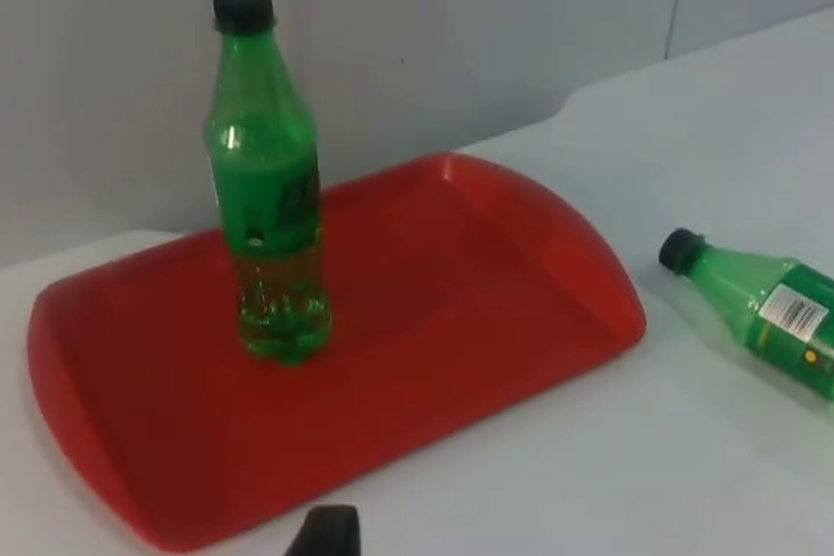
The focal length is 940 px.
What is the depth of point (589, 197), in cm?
74.9
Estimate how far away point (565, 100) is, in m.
0.866
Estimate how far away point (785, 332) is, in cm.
56.9
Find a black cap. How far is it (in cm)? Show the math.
Pixel: (241, 0)
Edges: (214, 6), (272, 6)
Size in pixels = 272 - 214 = 58 px
Real size: about 2.8 cm
Depth = focal length * real size / size in pixels = 940 * 2.8 / 58 = 45.4 cm
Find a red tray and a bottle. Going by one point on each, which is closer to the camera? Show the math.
Red tray: at (479, 294), depth: about 65.6 cm
Bottle: at (261, 140), depth: about 49.3 cm
Comparison: 49.3 < 65.6
Closer: bottle
